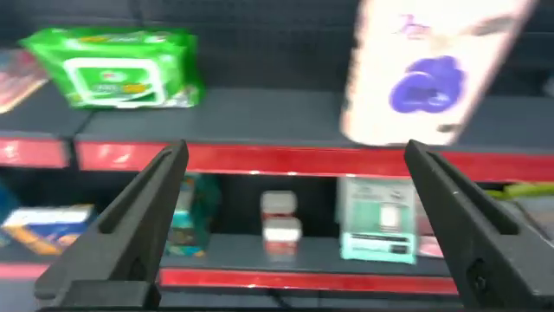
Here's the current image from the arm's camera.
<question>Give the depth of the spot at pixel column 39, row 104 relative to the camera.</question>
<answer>The spot at pixel column 39, row 104 sits about 42.6 cm away.</answer>
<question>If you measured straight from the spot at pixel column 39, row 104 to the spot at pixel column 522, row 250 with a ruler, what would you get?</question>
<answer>Around 56.2 cm.</answer>
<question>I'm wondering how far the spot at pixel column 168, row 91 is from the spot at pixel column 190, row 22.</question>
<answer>roughly 23.0 cm</answer>
